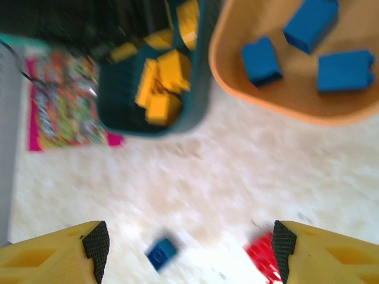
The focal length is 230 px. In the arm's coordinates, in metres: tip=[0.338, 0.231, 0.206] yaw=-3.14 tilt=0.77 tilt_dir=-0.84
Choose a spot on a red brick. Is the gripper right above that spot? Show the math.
Red brick: at (264, 260)
Spot straight below the gripper: (285, 190)
Offset right in the picture ≈ -0.020 m
Offset up in the picture ≈ -0.073 m
Picture right, in the arm's axes = (cos(yaw), sin(yaw)) = (cos(-3.14), sin(-3.14)) = (-1.000, -0.002)
Picture up, in the arm's axes = (-sin(yaw), cos(yaw)) = (0.002, -1.000)
Move = offset right × picture right + offset up × picture up = -0.020 × (-1.000, -0.002) + (-0.073) × (0.002, -1.000) = (0.020, 0.073) m
New position = tip + move = (0.338, 0.231) + (0.020, 0.073) = (0.358, 0.304) m
Distance to move = √(0.020² + 0.073²) = 0.076 m
Lined up (within 0.02 m)? 0.076 ≥ 0.02, so no
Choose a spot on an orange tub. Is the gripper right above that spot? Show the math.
Orange tub: at (284, 110)
Spot straight below the gripper: (285, 190)
Offset right in the picture ≈ 0.015 m
Offset up in the picture ≈ 0.074 m
Picture right, in the arm's axes = (cos(yaw), sin(yaw)) = (cos(-3.14), sin(-3.14)) = (-1.000, -0.002)
Picture up, in the arm's axes = (-sin(yaw), cos(yaw)) = (0.002, -1.000)
Move = offset right × picture right + offset up × picture up = 0.015 × (-1.000, -0.002) + 0.074 × (0.002, -1.000) = (-0.015, -0.074) m
New position = tip + move = (0.338, 0.231) + (-0.015, -0.074) = (0.323, 0.157) m
Distance to move = √((-0.015)² + (-0.074)²) = 0.076 m
Lined up (within 0.02 m)? 0.076 ≥ 0.02, so no
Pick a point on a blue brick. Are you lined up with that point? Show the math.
Blue brick: at (161, 252)
Spot straight below the gripper: (285, 190)
Offset right in the picture ≈ -0.157 m
Offset up in the picture ≈ -0.089 m
Picture right, in the arm's axes = (cos(yaw), sin(yaw)) = (cos(-3.14), sin(-3.14)) = (-1.000, -0.002)
Picture up, in the arm's axes = (-sin(yaw), cos(yaw)) = (0.002, -1.000)
Move = offset right × picture right + offset up × picture up = -0.157 × (-1.000, -0.002) + (-0.089) × (0.002, -1.000) = (0.157, 0.089) m
New position = tip + move = (0.338, 0.231) + (0.157, 0.089) = (0.495, 0.320) m
Distance to move = √(0.157² + 0.089²) = 0.180 m
Lined up (within 0.02 m)? 0.180 ≥ 0.02, so no
